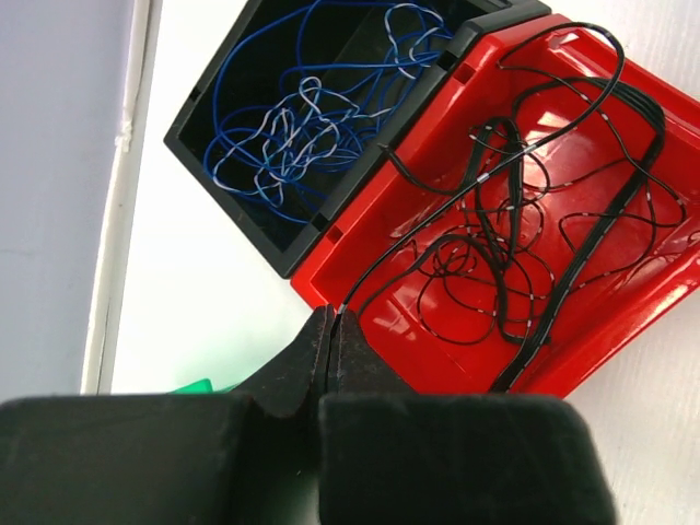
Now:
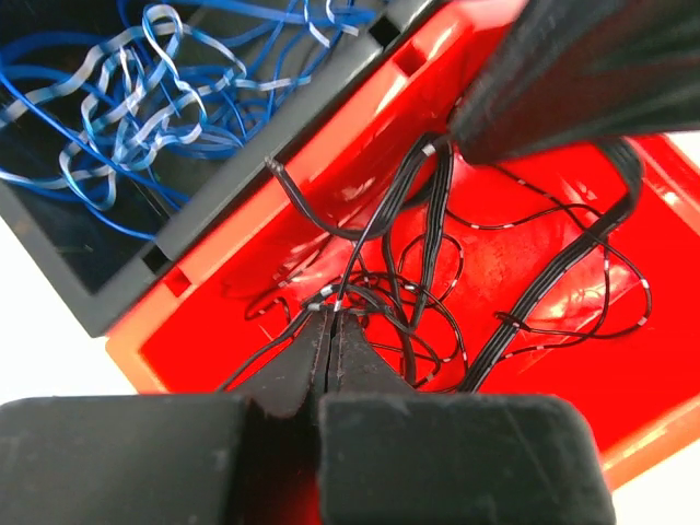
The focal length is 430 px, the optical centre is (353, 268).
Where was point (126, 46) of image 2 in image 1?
[285, 107]
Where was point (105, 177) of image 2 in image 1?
[277, 187]
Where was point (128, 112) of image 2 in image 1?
[287, 146]
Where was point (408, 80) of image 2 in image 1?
[464, 86]
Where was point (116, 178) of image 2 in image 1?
[283, 188]
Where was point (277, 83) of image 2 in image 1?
[381, 112]
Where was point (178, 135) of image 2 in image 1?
[319, 155]
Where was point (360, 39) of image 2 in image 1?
[432, 68]
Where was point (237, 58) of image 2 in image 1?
[352, 102]
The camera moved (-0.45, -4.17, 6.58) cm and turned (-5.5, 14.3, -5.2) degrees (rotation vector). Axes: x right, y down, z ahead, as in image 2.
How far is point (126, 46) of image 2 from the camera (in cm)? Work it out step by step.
Same point in image 1: (285, 107)
Lens distortion: small
Corrected for the turn = (285, 107) rotated by (5.5, -14.3, 5.2) degrees = (181, 32)
Parallax in x = 181 - 126 = 55 px
Pixels from centre = 181 - 353 = -172 px
Depth = (focal length * move right - pixels from centre * move ahead) / parallax = (430 * (-0.45) - (-172) * 6.58) / 55 = (-193.5 - (-1131.76)) / 55 = 938.26 / 55 = 17.1 cm
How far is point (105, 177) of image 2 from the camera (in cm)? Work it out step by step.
Same point in image 1: (277, 187)
Lens distortion: small
Corrected for the turn = (277, 187) rotated by (5.5, -14.3, 5.2) degrees = (166, 122)
Parallax in x = 166 - 105 = 61 px
Pixels from centre = 166 - 353 = -187 px
Depth = (focal length * move right - pixels from centre * move ahead) / parallax = (430 * (-0.45) - (-187) * 6.58) / 61 = (-193.5 - (-1230.46)) / 61 = 1036.96 / 61 = 17.0 cm
